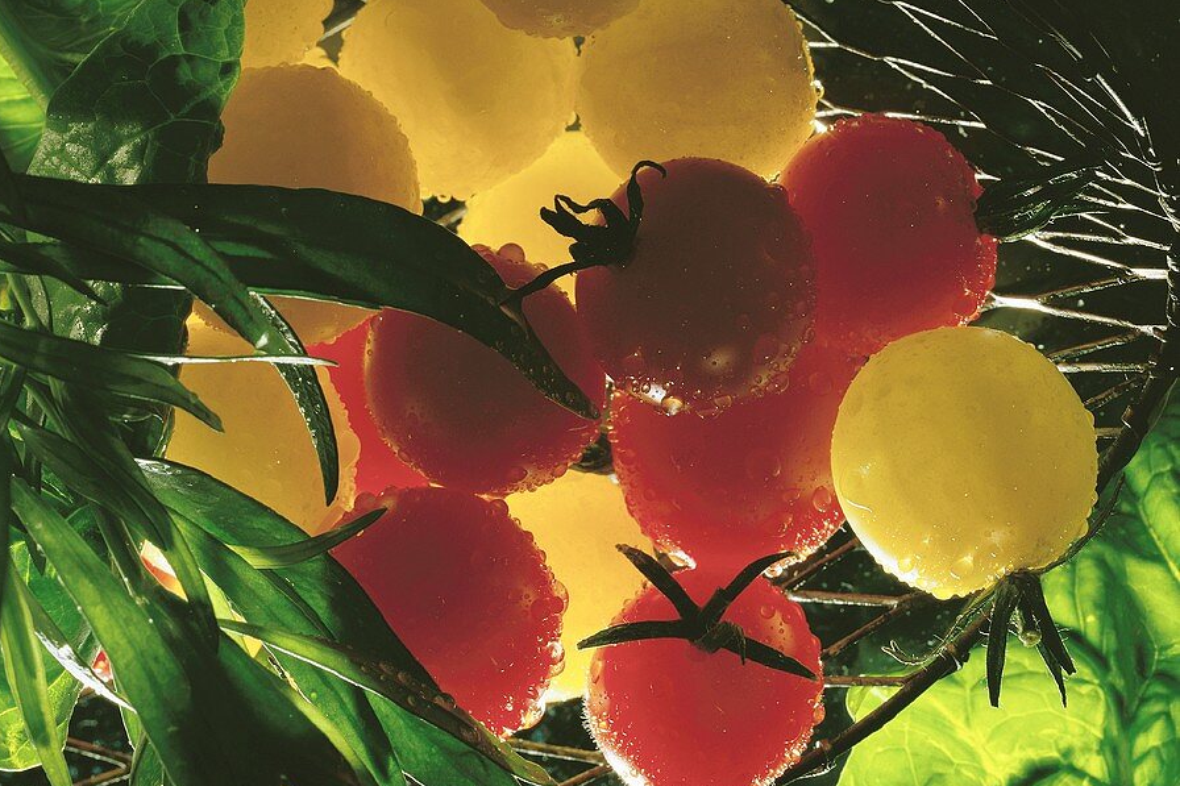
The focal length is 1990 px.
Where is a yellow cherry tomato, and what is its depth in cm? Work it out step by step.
Location: (314, 156)
Edge pixels: (287, 69), (360, 320)
Size in the image = sqrt((360 - 287)^2 + (320 - 69)^2) = 261 px
Real size ≈ 3.0 cm
Depth = focal length * real size / size in the image = 1990 * 3.0 / 261 = 22.9 cm
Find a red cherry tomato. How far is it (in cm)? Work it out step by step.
Location: (701, 288)
Edge pixels: (657, 402), (747, 173)
Size in the image = sqrt((747 - 657)^2 + (402 - 173)^2) = 246 px
Real size ≈ 2.7 cm
Depth = focal length * real size / size in the image = 1990 * 2.7 / 246 = 21.8 cm
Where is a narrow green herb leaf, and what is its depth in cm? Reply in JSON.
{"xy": [269, 249], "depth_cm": 19.9}
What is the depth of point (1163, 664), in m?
0.29
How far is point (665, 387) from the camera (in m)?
0.22
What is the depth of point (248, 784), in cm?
18.9
